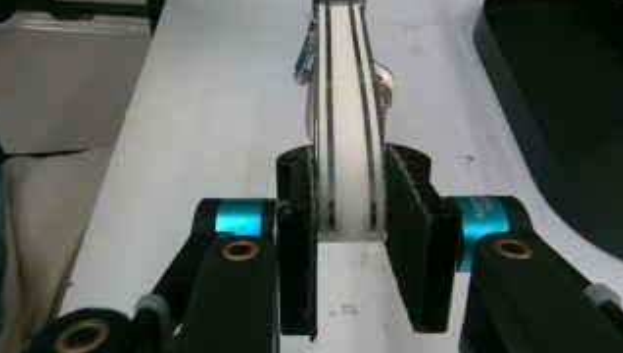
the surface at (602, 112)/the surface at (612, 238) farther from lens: the surface at (602, 112)
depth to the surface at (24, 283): 40.9 centimeters
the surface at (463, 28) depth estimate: 40.8 centimeters
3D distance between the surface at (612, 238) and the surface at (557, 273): 24.9 centimeters
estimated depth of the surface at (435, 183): 29.8 centimeters
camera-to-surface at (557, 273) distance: 6.1 centimeters
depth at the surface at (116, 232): 26.6 centimeters
